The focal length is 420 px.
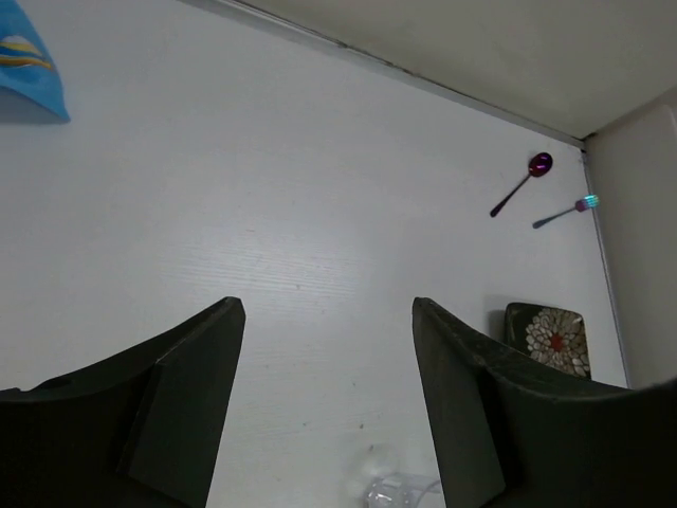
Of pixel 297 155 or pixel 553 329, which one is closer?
pixel 297 155

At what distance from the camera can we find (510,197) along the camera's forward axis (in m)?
0.699

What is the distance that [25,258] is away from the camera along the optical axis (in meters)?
0.349

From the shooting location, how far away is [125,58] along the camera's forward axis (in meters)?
0.432

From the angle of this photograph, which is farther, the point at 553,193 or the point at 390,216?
the point at 553,193

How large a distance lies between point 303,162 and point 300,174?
0.016 m

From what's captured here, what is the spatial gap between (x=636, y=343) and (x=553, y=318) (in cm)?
27.1

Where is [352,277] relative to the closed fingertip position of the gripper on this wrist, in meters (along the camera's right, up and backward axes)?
(0.020, -0.006, -0.357)

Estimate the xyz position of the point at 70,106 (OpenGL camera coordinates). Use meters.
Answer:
(-0.262, 0.148, -0.395)

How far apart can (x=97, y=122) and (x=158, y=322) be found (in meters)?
0.206

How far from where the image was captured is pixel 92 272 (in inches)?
14.61

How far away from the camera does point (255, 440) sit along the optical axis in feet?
1.332

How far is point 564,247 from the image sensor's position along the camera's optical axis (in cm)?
74.8

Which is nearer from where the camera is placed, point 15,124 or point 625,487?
point 625,487

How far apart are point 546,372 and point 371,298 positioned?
1.420ft

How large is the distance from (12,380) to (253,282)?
0.217 metres

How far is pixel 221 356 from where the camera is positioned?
4.92 inches

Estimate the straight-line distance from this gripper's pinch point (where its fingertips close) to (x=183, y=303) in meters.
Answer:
0.294

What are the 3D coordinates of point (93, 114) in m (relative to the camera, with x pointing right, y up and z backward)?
(-0.244, 0.143, -0.403)

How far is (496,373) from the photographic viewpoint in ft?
0.256

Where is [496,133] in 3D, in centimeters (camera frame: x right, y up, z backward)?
(27.4, 22.2, -72.6)

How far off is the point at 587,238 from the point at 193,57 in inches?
29.43

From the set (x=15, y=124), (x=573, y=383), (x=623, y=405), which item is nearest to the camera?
(x=623, y=405)

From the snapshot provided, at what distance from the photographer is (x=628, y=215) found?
821 mm

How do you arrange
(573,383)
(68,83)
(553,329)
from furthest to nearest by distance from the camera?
(553,329) > (68,83) > (573,383)

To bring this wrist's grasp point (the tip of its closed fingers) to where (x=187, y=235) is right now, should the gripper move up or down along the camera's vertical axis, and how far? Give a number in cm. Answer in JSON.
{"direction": "up", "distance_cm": 4.1}

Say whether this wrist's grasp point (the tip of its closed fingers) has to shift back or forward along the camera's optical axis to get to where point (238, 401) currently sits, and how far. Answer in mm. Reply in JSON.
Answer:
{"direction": "forward", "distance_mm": 257}
